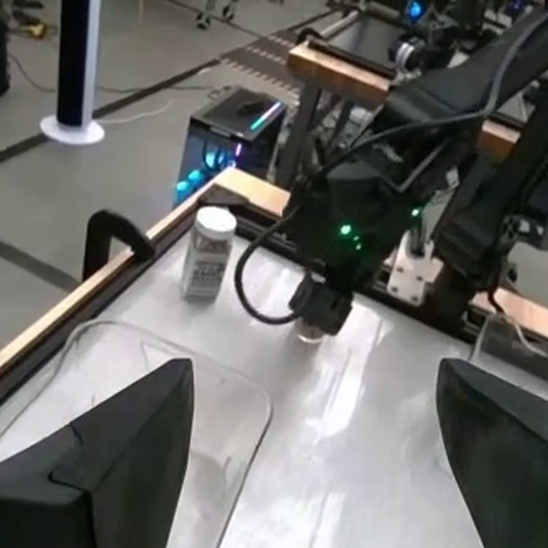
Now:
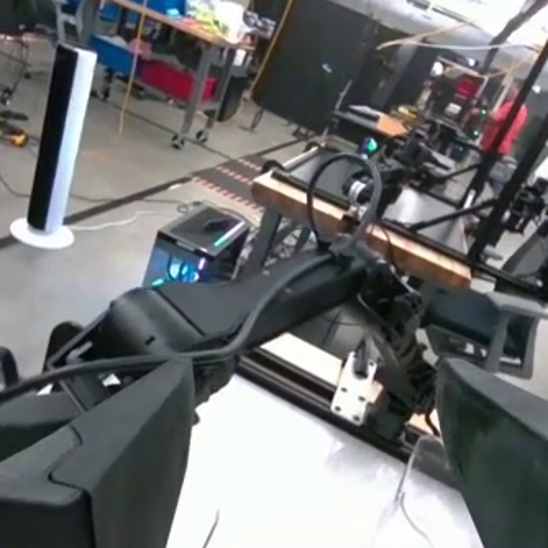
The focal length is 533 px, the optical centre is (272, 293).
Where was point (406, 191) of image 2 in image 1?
[457, 55]
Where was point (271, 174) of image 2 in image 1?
[308, 44]
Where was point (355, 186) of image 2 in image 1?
[403, 49]
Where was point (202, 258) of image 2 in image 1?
[238, 144]
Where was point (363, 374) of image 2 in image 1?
[420, 253]
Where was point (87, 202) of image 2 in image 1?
[115, 94]
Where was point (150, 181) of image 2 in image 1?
[177, 66]
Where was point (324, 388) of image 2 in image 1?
[379, 269]
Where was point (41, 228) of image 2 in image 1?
[74, 123]
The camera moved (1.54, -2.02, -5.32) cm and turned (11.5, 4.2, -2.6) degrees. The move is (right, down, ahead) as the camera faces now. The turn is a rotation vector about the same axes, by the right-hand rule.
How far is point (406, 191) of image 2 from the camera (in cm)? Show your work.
In image 1: (457, 55)
Lens distortion: small
Without the rotation = (457, 55) rotated by (-11.5, -4.2, 2.6) degrees = (411, 185)
Shift in y = 185 - 191 = -6 px, too small to triangulate
Depth ≈ 236.2 cm
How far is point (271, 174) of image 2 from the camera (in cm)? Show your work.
In image 1: (308, 44)
Lens distortion: small
Without the rotation = (308, 44) rotated by (-11.5, -4.2, 2.6) degrees = (276, 166)
Shift in y = 166 - 174 = -8 px, too small to triangulate
Depth ≈ 195.8 cm
